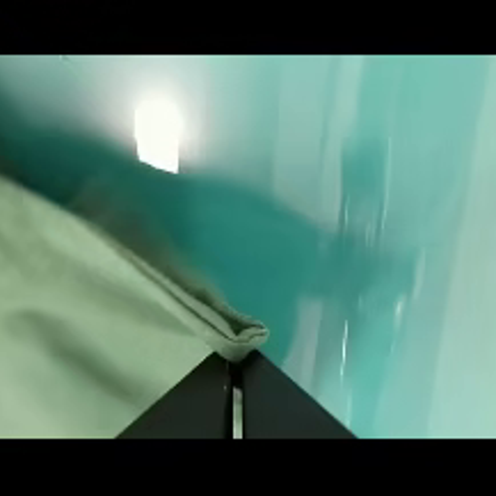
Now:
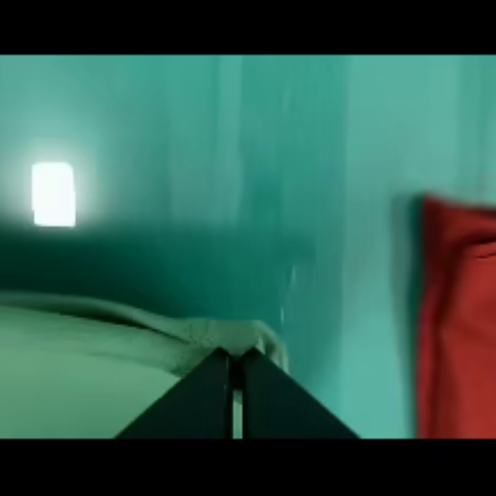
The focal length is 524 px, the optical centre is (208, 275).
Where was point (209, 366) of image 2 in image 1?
on the gripper
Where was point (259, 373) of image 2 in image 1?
on the gripper
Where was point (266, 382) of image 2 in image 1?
on the gripper
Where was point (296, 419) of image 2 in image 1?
on the gripper
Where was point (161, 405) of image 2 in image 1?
on the gripper
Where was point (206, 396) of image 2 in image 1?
on the gripper
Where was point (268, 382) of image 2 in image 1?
on the gripper
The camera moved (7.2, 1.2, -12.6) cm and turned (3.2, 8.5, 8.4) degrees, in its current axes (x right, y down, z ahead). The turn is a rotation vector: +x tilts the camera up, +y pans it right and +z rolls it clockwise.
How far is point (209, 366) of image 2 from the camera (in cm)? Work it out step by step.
In image 1: it moves with the camera, so can't triangulate
Depth by eye ≈ 14.5 cm
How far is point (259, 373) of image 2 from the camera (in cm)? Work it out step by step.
In image 1: it moves with the camera, so can't triangulate
Depth by eye ≈ 13.9 cm
